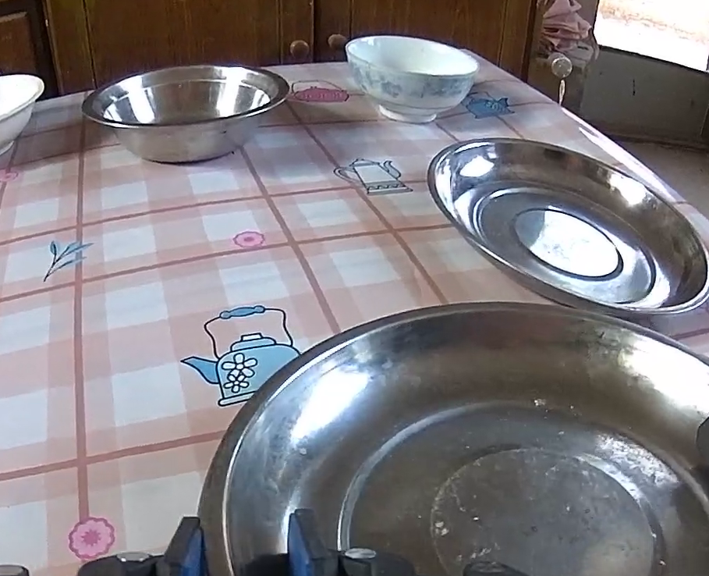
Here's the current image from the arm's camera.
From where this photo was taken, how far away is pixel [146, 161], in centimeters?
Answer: 45.2
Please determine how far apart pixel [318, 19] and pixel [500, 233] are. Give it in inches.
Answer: 22.0
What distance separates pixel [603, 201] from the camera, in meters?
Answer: 0.445
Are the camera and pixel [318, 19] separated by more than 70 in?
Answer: no
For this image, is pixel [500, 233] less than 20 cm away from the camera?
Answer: no
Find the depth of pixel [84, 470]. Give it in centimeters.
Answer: 22.3
